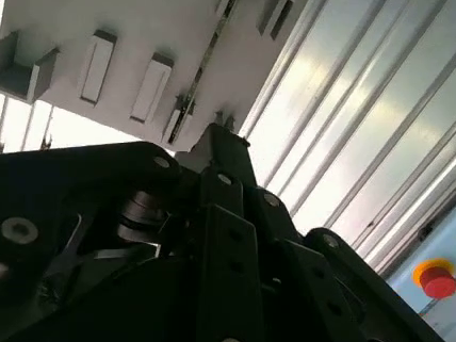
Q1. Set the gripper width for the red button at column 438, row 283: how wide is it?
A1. roughly 2.7cm

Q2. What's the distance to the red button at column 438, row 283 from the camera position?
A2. 38.0cm, roughly.

